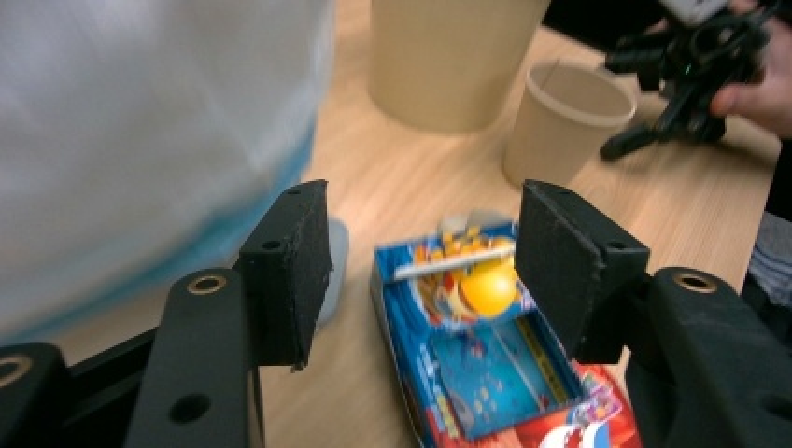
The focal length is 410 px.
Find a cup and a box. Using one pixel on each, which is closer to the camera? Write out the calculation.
Cup: pixel (449, 43), depth ≈ 28.9 cm
Box: pixel (495, 392), depth ≈ 21.8 cm
Depths: 21.8 < 28.9
Closer: box
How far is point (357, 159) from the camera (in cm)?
32.3
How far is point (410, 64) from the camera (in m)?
0.31
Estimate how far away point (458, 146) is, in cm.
35.1
